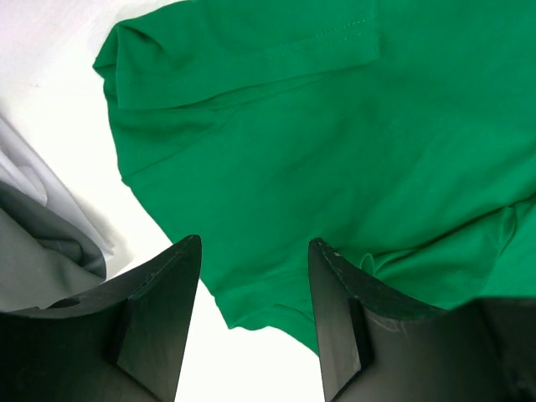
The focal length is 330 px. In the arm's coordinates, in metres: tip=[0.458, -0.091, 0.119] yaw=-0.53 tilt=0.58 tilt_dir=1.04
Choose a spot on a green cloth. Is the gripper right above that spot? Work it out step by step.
Green cloth: pixel (367, 126)
Spot straight below the gripper: (257, 191)
Offset right in the picture: about 0.074 m
Offset up in the picture: about 0.047 m
Picture right, in the arm's axes = (cos(yaw), sin(yaw)) = (cos(-0.53), sin(-0.53)) = (0.863, -0.506)
Picture up, in the arm's axes = (-sin(yaw), cos(yaw)) = (0.506, 0.863)
Move = offset right * picture right + offset up * picture up = 0.074 * (0.863, -0.506) + 0.047 * (0.506, 0.863) = (0.088, 0.003) m
Goal = tip + move = (0.458, -0.091) + (0.088, 0.003) = (0.546, -0.088) m
Distance to move = sqrt(0.088^2 + 0.003^2) = 0.088 m
Lined up (within 0.02 m)? 0.088 >= 0.02, so no
